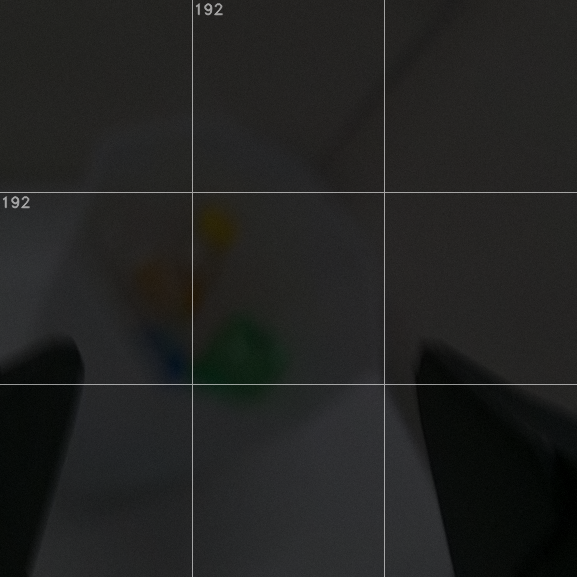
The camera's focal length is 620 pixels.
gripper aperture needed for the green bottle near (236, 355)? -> Around 6.0 cm.
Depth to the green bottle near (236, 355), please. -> Around 49.4 cm.
